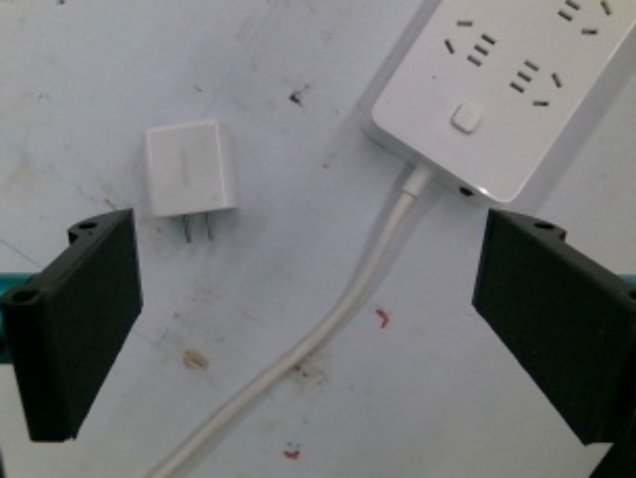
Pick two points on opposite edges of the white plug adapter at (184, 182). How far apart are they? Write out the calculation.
Actual size: about 4.8 cm
Endpoints: (147, 186), (236, 177)
Size in pixels = sqrt((236 - 147)^2 + (186 - 177)^2) = 89 px
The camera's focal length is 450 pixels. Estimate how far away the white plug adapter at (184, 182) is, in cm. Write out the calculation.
Depth = focal length * actual size / size in pixels = 450 * 4.8 / 89 = 24.3 cm
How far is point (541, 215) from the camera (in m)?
0.251
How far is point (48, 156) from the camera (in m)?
0.272
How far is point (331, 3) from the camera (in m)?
0.258
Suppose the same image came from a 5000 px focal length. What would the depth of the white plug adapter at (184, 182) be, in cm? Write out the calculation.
Depth = focal length * actual size / size in pixels = 5000 * 4.8 / 89 = 269.7 cm
